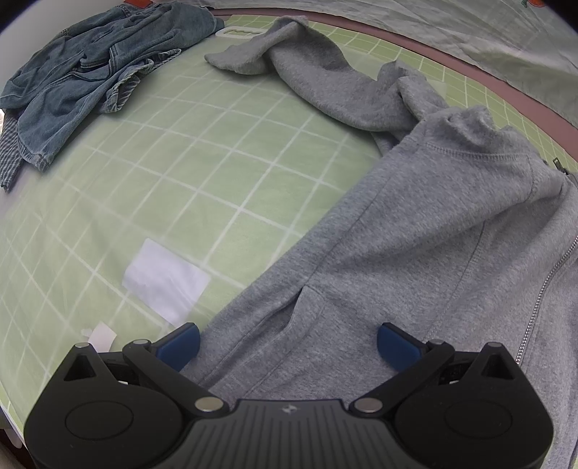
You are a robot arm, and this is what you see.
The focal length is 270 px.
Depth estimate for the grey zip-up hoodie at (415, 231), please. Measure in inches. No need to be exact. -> 5 in
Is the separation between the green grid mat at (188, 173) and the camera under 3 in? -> no
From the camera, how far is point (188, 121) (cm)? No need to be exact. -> 22 cm
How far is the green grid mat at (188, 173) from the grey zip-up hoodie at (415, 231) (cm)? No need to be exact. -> 17 cm
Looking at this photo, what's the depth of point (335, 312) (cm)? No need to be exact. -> 14 cm
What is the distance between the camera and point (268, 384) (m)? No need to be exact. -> 0.13 m
